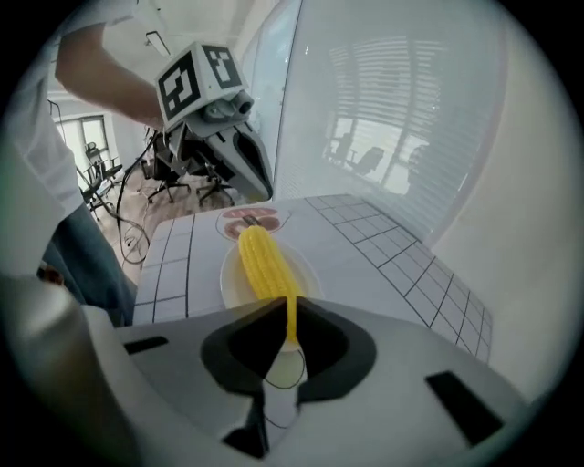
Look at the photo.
1. Is there a corn cob in view?
Yes
2. What's the distance from my viewpoint to the plate? Use a full sentence.
The distance between the camera and the plate comes out to 16.1 cm.
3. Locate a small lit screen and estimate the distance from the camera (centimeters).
I can't tell, because I don't see any small lit screen.
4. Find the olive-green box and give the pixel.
I don't see any olive-green box in this image.
